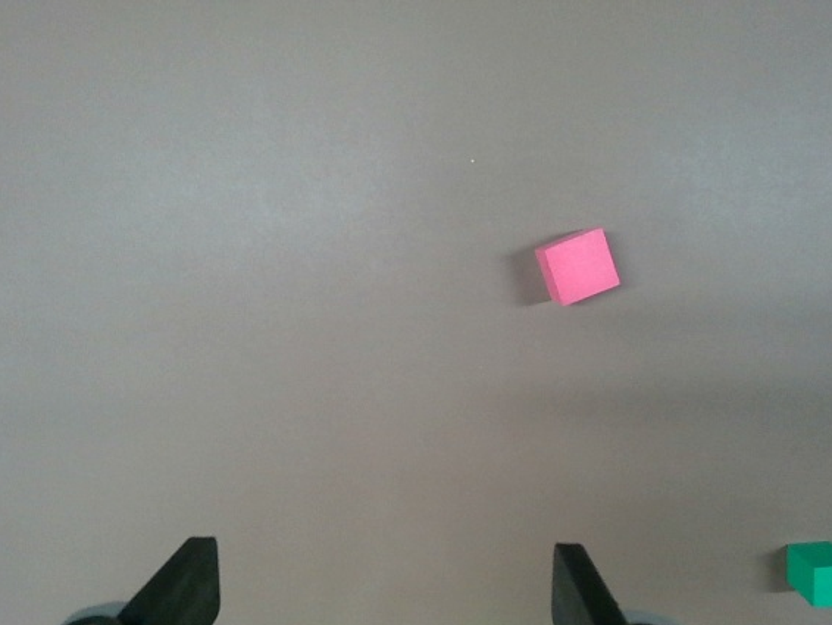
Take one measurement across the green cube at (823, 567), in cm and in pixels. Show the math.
True span ~ 7.2 cm
Edges: (823, 541), (823, 606)
Apparent span = 606 - 541 = 65 px
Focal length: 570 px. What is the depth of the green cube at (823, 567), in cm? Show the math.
Depth = focal length * true span / apparent span = 570 * 7.2 / 65 = 63.1 cm
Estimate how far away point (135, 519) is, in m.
0.70
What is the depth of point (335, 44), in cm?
57.9
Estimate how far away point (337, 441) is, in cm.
66.5
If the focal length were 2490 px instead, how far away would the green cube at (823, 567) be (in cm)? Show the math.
Depth = focal length * true span / apparent span = 2490 * 7.2 / 65 = 275.8 cm
